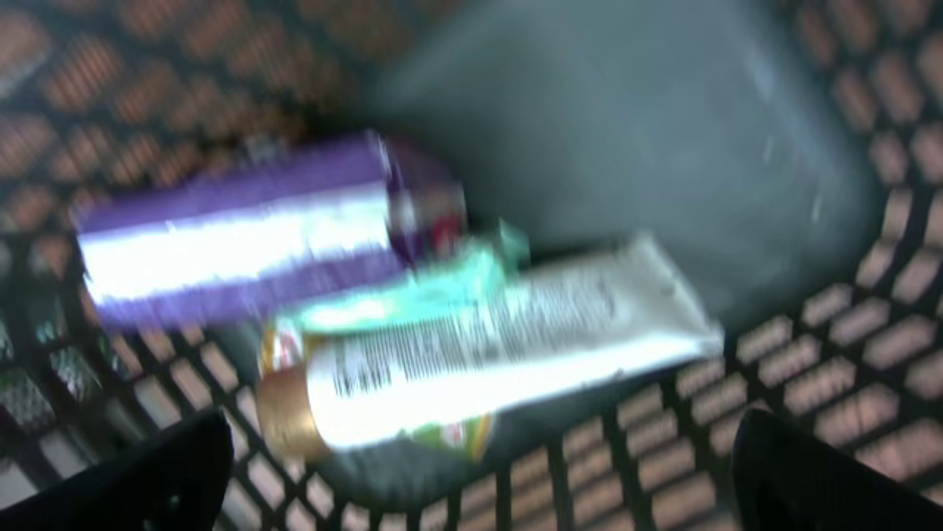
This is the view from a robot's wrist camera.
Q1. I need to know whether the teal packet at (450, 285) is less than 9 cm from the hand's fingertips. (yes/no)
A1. No

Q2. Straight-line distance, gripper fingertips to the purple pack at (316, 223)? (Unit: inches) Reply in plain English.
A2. The purple pack at (316, 223) lies roughly 3.9 in from the fingertips.

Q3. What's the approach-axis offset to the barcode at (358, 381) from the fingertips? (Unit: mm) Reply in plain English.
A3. The along-axis distance from the fingertips to the barcode at (358, 381) works out to 102 mm.

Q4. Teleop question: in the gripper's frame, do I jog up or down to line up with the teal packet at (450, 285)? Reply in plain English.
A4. To aim directly at the teal packet at (450, 285), the end effector must shift, in its own frame, down.

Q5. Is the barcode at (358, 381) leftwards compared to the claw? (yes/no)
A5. Yes

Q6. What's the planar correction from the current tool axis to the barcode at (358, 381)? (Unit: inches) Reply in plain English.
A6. The alignment correction needed for the barcode at (358, 381) in the gripper's own frame is 2.0 in left and 2.8 in down.

